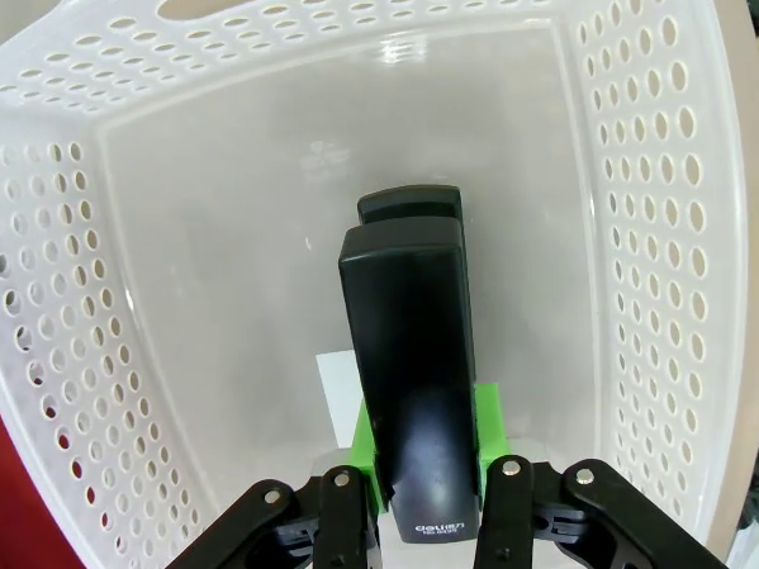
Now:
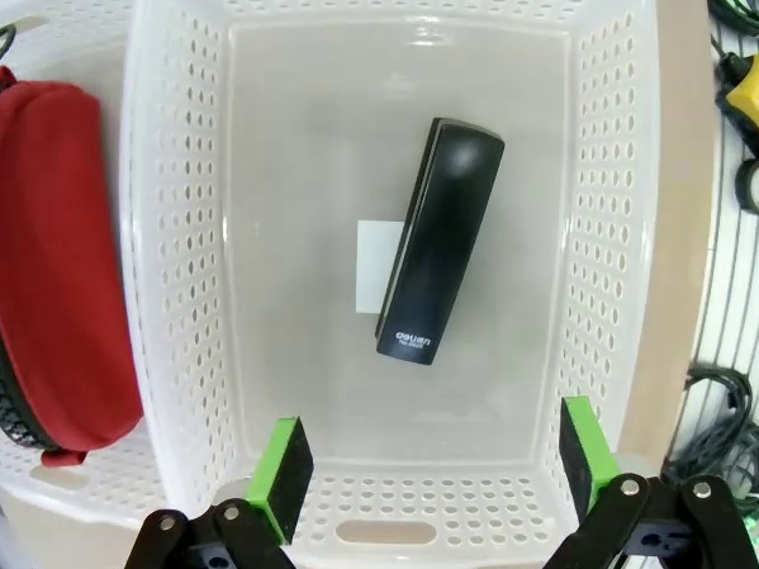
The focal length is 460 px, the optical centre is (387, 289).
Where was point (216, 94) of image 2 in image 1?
[97, 228]
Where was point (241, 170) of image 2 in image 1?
[156, 315]
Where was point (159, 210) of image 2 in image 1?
[54, 421]
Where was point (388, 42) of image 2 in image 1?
[295, 97]
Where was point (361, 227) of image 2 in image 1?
[322, 363]
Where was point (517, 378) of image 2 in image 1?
hidden
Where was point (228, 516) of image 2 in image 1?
on the gripper
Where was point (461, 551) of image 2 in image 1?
out of view
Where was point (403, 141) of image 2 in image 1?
hidden
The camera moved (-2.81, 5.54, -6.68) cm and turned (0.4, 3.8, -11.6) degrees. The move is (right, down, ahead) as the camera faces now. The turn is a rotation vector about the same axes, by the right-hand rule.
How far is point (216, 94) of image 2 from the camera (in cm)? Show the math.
In image 1: (97, 228)
Lens distortion: too large to triangulate
Estimated depth: about 21.6 cm
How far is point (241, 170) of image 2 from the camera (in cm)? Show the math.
In image 1: (156, 315)
Lens distortion: too large to triangulate
Estimated depth: about 23.3 cm
